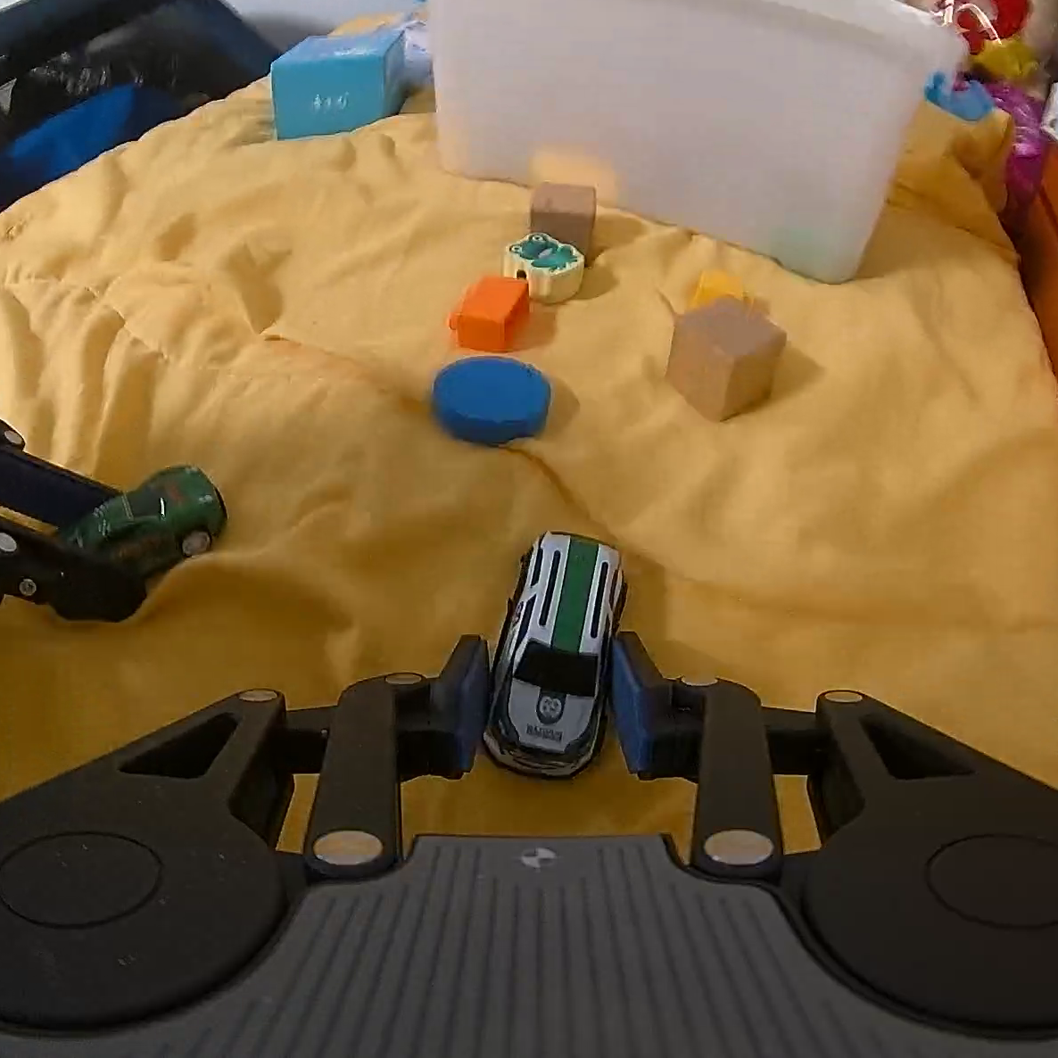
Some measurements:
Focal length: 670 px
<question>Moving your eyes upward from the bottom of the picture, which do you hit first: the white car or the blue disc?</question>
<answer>the white car</answer>
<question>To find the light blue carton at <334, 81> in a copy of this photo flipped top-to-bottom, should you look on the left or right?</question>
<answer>left</answer>
